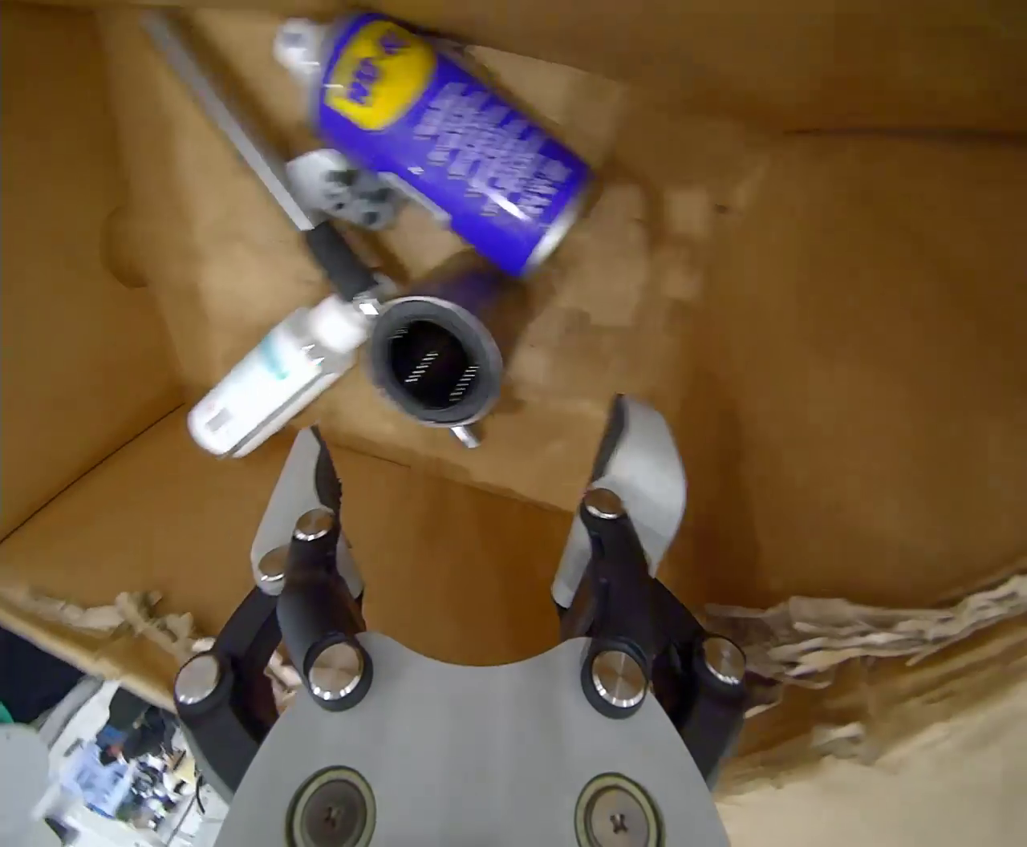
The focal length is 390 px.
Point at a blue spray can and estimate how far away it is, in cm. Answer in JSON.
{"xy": [401, 104], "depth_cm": 11.1}
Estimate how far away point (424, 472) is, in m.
0.261
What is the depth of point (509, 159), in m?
0.111
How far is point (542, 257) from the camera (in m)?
0.128
